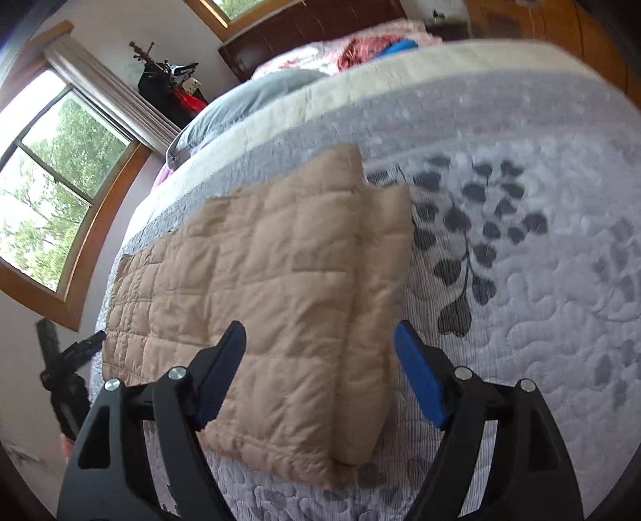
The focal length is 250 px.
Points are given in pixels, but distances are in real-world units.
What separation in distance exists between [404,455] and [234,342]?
131 mm

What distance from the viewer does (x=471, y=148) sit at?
0.187m

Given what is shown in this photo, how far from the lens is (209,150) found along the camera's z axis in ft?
1.747

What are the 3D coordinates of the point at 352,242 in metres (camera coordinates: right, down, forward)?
(0.020, -0.014, 0.157)

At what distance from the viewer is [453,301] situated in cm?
15.0

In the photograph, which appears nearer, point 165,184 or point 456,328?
point 456,328

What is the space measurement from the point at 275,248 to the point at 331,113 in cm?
25.9

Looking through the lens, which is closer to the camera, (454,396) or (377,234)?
(454,396)

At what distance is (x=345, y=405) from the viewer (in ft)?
0.399

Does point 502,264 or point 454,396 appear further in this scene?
point 502,264

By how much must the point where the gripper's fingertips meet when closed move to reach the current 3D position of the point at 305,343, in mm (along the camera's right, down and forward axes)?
(-10, 9, 7)

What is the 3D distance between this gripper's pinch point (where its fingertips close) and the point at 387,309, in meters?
0.040

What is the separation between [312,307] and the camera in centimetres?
14.3

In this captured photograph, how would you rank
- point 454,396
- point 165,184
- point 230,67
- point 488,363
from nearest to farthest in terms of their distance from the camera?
point 454,396, point 488,363, point 165,184, point 230,67

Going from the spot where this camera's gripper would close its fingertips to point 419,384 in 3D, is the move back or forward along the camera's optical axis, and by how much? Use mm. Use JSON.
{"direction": "back", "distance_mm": 49}

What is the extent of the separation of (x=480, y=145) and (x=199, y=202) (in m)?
0.428

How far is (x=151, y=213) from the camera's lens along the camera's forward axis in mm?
565

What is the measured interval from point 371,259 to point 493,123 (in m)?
0.212

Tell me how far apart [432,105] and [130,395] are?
1.188ft

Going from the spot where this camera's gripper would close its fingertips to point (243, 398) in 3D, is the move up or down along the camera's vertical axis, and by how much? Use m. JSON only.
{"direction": "down", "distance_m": 0.052}

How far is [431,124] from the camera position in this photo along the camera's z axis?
0.734 ft

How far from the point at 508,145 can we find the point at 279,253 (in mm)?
237

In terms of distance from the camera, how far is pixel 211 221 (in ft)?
0.808

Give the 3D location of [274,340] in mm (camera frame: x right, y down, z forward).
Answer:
(-30, 48, 148)

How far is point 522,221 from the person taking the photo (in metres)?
0.141

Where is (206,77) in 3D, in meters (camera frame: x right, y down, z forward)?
(-1.214, -1.955, 1.827)

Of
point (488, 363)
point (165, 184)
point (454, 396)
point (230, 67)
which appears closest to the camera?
point (454, 396)
